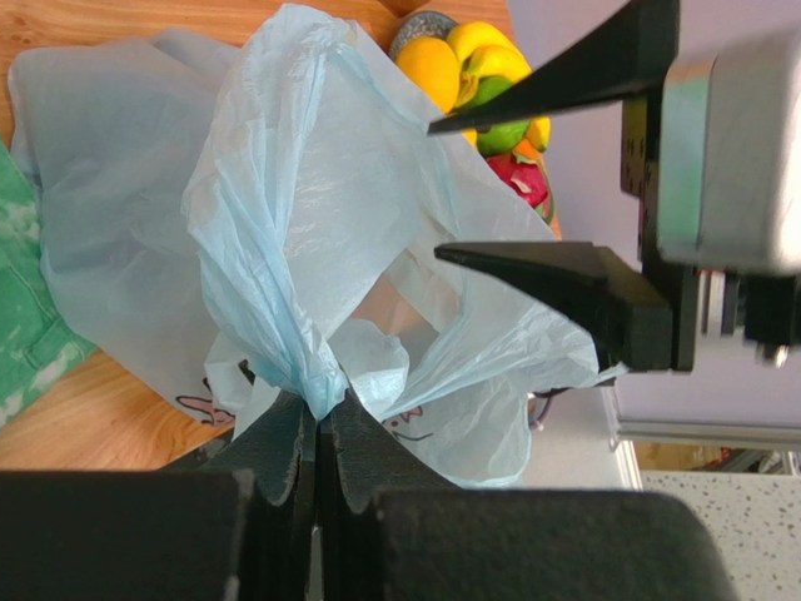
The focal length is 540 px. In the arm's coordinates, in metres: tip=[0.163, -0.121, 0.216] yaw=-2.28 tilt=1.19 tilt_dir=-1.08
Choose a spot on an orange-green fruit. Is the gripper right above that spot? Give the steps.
Orange-green fruit: pixel (427, 61)
Where the gripper would land: (62, 379)
Offset right in the picture ≈ 0.268 m
Offset up in the picture ≈ 0.293 m
Picture right, in the arm's axes = (cos(yaw), sin(yaw)) = (cos(-2.28), sin(-2.28)) = (-0.651, -0.759)
Picture up, in the arm's axes = (-sin(yaw), cos(yaw)) = (0.759, -0.651)
Move = offset right · picture right + offset up · picture up = 0.268 · (-0.651, -0.759) + 0.293 · (0.759, -0.651) = (0.048, -0.394) m
New position = tip + move = (0.163, -0.121) + (0.048, -0.394) = (0.211, -0.515) m
Length of the move = √(0.048² + (-0.394)²) = 0.397 m
Lined up (within 0.02 m)? 0.397 ≥ 0.02, so no
